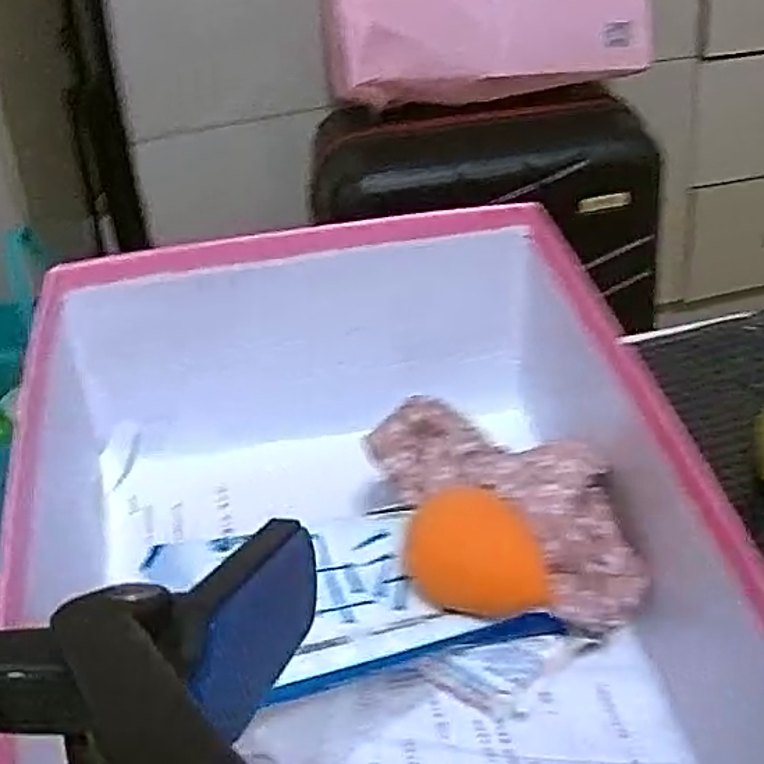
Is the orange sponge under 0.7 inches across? No.
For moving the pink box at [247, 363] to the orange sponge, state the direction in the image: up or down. Down.
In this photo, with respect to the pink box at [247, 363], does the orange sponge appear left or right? Right.
